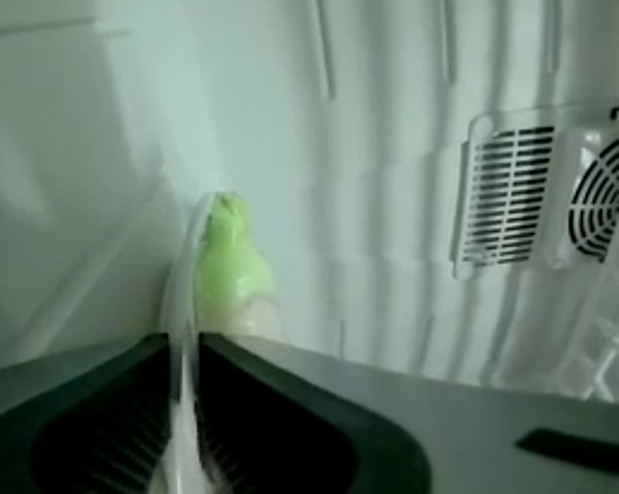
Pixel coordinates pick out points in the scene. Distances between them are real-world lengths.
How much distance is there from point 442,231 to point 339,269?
0.217ft

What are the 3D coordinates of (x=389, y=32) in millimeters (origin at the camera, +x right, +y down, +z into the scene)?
(43, -96, 156)

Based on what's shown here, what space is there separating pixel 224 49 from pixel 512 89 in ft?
0.486

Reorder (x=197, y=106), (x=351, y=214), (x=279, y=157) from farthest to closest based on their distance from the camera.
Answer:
(x=351, y=214) > (x=279, y=157) > (x=197, y=106)

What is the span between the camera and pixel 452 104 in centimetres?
18.0

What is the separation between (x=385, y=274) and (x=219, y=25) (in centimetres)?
17.9

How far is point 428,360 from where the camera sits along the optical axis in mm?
300

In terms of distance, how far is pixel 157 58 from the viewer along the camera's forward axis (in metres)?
0.145

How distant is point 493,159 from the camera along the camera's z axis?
20.1 cm

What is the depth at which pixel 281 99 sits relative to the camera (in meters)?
0.171

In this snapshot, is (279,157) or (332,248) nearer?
(279,157)

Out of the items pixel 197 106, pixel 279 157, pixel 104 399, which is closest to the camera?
pixel 104 399

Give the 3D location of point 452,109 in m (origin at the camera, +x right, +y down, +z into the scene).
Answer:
(0.076, -0.066, 0.182)

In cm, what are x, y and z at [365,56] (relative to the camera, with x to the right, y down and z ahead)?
(3.1, -8.8, 16.2)

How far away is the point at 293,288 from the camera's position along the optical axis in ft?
0.814

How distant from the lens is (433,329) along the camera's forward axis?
27.9 centimetres

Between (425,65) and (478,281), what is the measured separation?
5.85 inches

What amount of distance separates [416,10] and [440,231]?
125 mm

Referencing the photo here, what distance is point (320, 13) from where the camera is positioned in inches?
5.78

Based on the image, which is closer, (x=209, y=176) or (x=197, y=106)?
(x=197, y=106)

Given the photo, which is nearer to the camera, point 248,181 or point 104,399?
point 104,399

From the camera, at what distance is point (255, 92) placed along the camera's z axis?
16.7 cm

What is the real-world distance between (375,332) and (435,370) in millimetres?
74
